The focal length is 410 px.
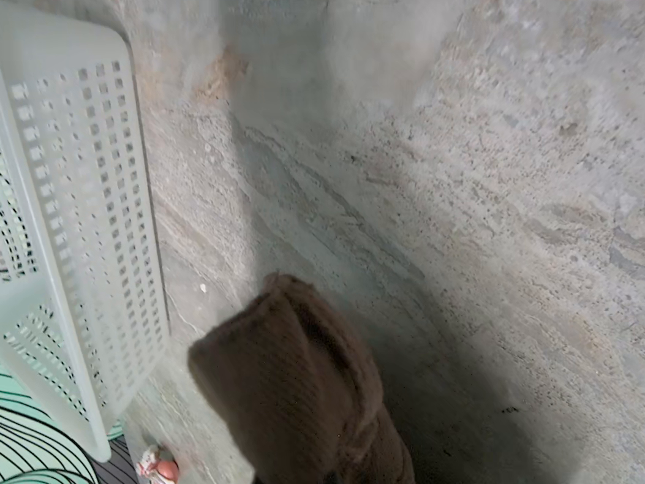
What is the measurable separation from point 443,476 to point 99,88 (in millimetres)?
322

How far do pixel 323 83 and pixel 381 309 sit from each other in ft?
0.411

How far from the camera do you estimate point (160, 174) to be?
12.44 inches

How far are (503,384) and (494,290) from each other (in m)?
0.053

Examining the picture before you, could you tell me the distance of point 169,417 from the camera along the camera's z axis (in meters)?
0.504

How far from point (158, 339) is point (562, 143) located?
349mm

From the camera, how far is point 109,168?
0.886 ft

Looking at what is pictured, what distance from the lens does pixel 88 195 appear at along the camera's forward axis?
0.256 meters

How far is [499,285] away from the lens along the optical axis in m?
0.206

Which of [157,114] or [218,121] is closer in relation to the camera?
[218,121]

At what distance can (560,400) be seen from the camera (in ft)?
0.703

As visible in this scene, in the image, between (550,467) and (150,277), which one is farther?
(150,277)

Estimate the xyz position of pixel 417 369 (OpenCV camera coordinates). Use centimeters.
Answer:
(5.6, 7.1, 25.5)

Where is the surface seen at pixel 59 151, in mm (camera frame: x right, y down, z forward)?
(-153, -49, 226)

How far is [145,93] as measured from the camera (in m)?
0.285

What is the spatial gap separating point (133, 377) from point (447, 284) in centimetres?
28.3

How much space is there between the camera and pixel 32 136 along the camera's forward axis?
0.206 meters

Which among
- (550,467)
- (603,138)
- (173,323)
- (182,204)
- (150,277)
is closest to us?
(603,138)

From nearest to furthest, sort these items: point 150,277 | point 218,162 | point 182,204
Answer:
point 218,162 → point 182,204 → point 150,277

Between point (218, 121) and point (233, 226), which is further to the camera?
point (233, 226)

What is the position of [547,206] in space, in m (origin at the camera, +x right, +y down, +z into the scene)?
(0.093, -0.014, 0.180)

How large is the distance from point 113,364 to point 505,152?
30.6cm

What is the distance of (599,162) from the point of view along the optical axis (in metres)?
0.164
